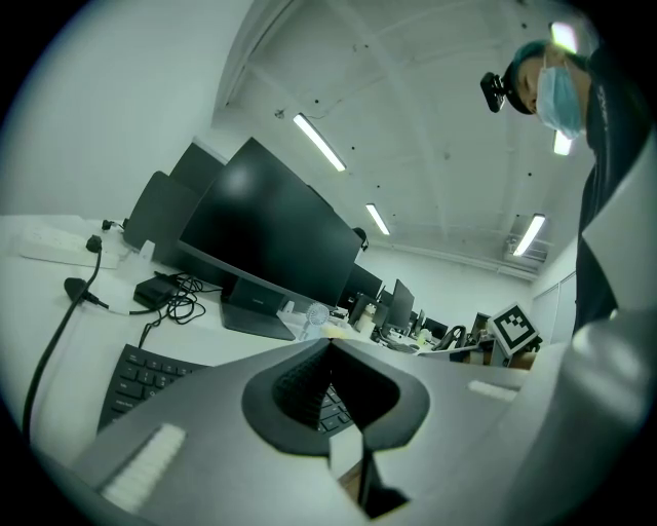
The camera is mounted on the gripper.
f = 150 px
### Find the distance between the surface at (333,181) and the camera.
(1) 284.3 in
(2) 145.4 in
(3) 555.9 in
2

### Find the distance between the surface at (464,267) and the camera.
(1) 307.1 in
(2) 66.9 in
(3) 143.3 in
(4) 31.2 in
3

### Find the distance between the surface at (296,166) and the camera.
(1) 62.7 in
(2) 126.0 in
2

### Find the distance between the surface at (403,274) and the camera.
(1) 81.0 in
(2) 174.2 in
2

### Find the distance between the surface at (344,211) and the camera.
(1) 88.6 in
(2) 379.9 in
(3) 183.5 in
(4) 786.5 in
3

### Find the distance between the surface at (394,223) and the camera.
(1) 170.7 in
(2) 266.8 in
1

